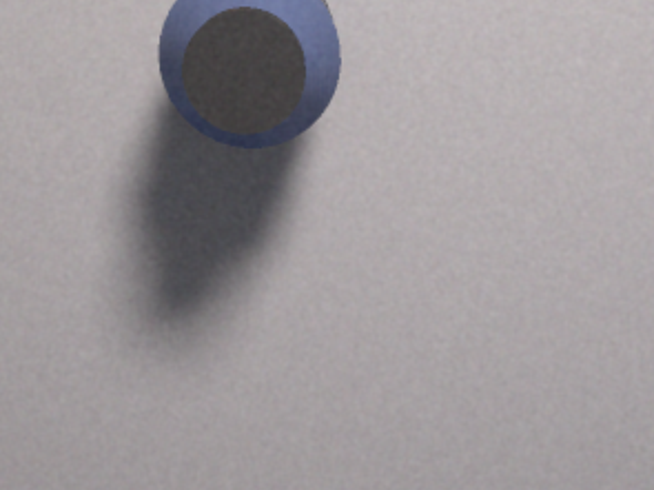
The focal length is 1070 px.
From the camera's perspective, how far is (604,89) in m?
0.370

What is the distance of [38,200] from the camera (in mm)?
377

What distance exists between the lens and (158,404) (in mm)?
399

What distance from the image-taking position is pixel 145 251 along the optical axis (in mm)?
383

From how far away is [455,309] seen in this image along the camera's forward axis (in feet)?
1.284

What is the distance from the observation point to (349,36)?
363mm

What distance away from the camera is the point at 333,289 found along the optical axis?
388mm

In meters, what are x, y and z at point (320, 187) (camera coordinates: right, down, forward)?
(-0.002, -0.020, 0.378)

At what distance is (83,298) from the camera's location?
1.270 ft
